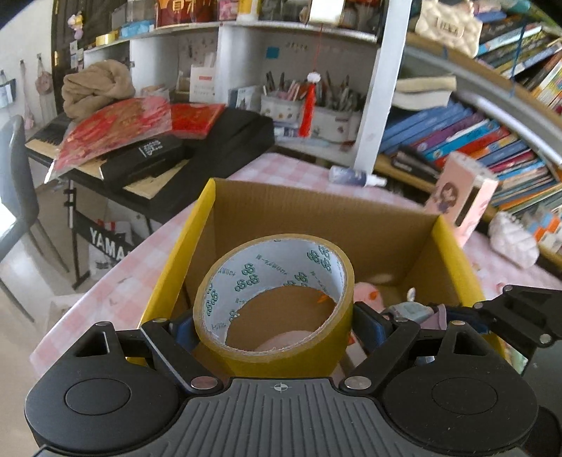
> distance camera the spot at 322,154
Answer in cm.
60 cm
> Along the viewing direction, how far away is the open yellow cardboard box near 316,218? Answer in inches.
10 in
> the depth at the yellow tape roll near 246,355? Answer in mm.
92 mm
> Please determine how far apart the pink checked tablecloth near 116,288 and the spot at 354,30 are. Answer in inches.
26 in
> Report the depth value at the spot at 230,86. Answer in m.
0.64 m
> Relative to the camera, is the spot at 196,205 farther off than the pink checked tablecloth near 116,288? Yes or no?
no
